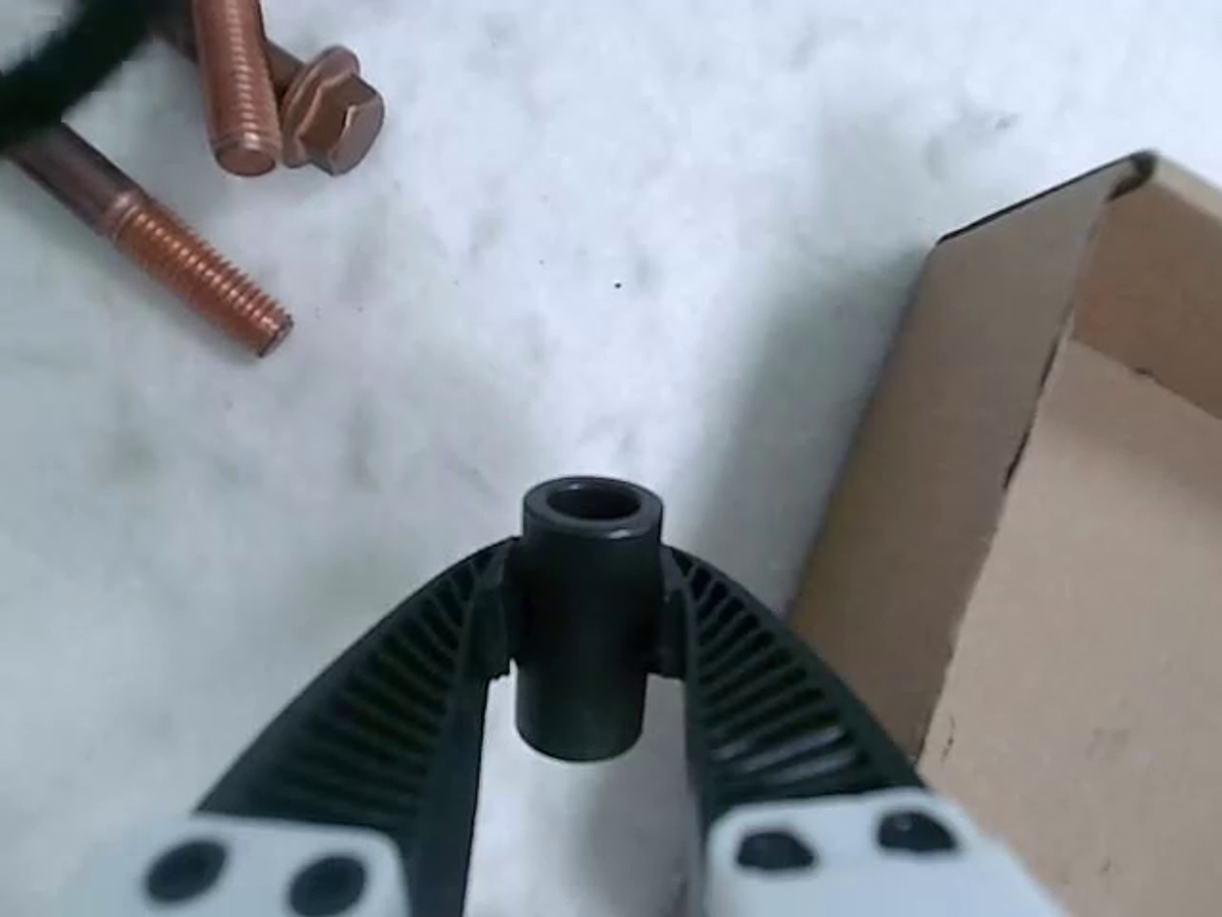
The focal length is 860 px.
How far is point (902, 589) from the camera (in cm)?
14.9
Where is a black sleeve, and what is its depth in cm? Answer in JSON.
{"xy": [589, 608], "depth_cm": 11.9}
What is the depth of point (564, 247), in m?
0.164
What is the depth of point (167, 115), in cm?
15.0
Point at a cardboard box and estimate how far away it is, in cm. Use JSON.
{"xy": [898, 518], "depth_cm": 15.8}
